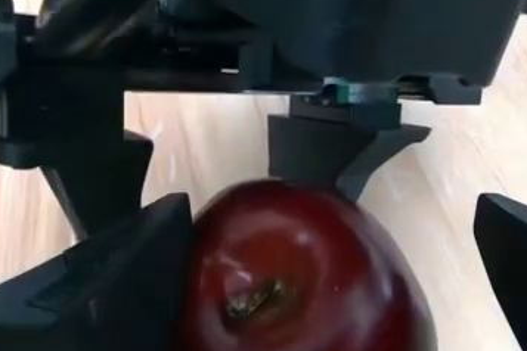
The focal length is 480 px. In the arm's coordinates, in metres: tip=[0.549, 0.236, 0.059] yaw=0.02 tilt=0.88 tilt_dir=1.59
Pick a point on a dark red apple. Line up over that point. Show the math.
Dark red apple: pixel (307, 328)
Going straight down, the gripper lands at: (341, 214)
Offset right in the picture ≈ -0.009 m
Offset up in the picture ≈ -0.026 m
Picture right, in the arm's axes = (cos(yaw), sin(yaw)) = (cos(0.02), sin(0.02)) = (1.000, 0.020)
Picture up, in the arm's axes = (-sin(yaw), cos(yaw)) = (-0.020, 1.000)
Move = offset right × picture right + offset up × picture up = -0.009 × (1.000, 0.020) + (-0.026) × (-0.020, 1.000) = (-0.008, -0.026) m
Goal = tip + move = (0.549, 0.236) + (-0.008, -0.026) = (0.541, 0.210) m
Length of the move = √((-0.008)² + (-0.026)²) = 0.027 m
Lined up already (within 0.02 m)? 0.027 ≥ 0.02, so no
